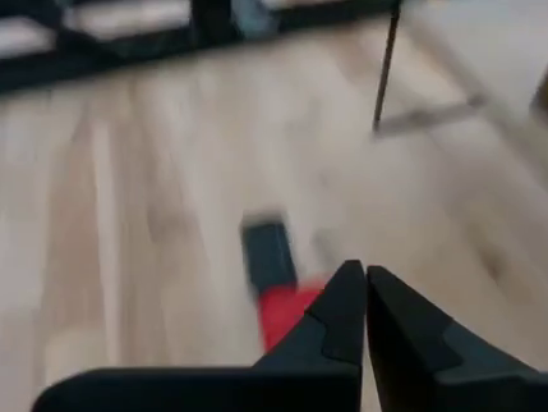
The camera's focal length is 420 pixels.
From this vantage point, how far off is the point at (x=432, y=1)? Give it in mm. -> The point at (x=432, y=1) appears at a camera distance of 645 millimetres.
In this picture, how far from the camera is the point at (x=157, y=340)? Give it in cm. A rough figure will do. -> The point at (x=157, y=340) lies at roughly 33 centimetres from the camera.
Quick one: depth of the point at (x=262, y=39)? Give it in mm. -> The depth of the point at (x=262, y=39) is 583 millimetres.
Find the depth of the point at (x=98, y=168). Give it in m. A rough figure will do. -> The camera is separated from the point at (x=98, y=168) by 0.46 metres.
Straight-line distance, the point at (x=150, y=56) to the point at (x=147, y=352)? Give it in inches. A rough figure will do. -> The straight-line distance between the point at (x=150, y=56) and the point at (x=147, y=352) is 15 inches.
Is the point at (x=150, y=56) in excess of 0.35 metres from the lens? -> Yes.
